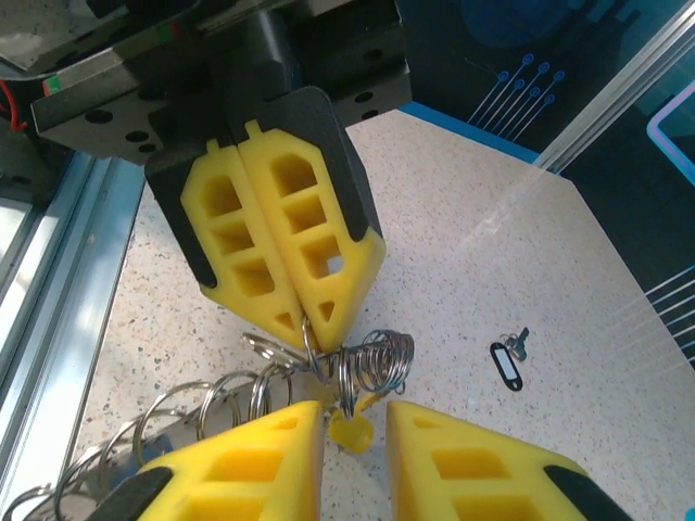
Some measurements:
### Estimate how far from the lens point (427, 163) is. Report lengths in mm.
585mm.

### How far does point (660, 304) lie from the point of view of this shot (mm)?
627mm.

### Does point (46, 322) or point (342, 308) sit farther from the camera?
Point (46, 322).

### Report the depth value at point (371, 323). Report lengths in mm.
362mm.

